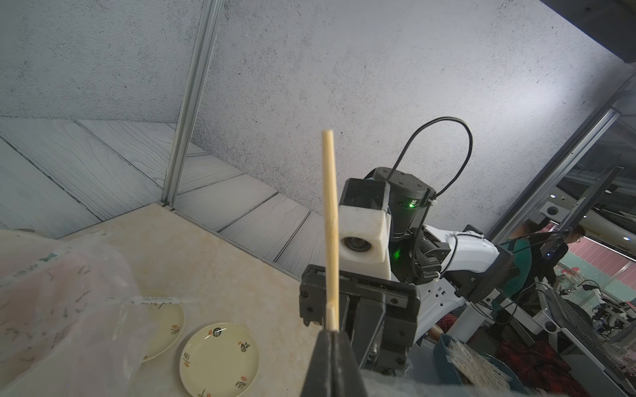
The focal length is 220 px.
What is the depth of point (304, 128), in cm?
66.6
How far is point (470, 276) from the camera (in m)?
0.413
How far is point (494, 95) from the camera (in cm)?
57.9
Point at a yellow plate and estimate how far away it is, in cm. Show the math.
Pixel: (219, 359)
Edge pixels: (180, 359), (259, 359)
Size in pixels = 259 - 180 = 79 px
True size: about 15.1 cm
Depth = focal length * true size / size in pixels = 220 * 15.1 / 79 = 42.1 cm
